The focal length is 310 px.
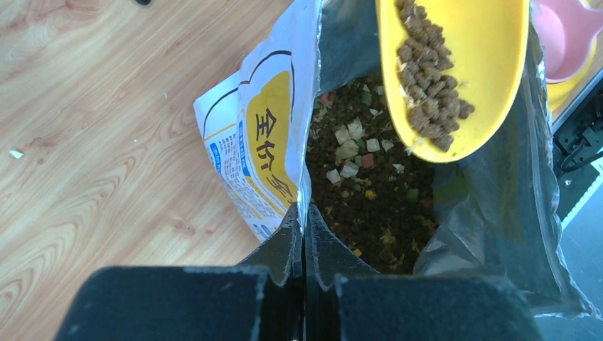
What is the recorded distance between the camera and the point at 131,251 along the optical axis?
365 mm

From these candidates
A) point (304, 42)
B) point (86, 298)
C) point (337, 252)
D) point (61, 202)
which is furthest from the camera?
point (61, 202)

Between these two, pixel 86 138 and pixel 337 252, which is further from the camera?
pixel 86 138

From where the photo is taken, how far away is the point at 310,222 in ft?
0.38

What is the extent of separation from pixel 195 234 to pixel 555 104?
53.4cm

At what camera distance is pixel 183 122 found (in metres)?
0.37

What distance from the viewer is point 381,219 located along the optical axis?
1.037ft

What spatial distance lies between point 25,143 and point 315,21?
39.1cm

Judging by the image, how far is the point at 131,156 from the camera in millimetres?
361

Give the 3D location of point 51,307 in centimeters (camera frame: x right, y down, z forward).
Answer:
(-29.6, 15.6, 35.2)

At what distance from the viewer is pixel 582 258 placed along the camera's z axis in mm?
482

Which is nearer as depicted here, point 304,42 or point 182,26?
point 304,42

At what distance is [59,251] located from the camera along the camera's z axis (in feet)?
1.15

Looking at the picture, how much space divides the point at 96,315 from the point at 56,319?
1.477ft

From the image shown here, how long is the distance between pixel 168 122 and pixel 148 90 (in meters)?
0.04

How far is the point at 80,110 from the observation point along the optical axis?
34.8 cm

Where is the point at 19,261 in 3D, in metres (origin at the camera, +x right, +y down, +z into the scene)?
(-0.325, 0.100, 0.344)
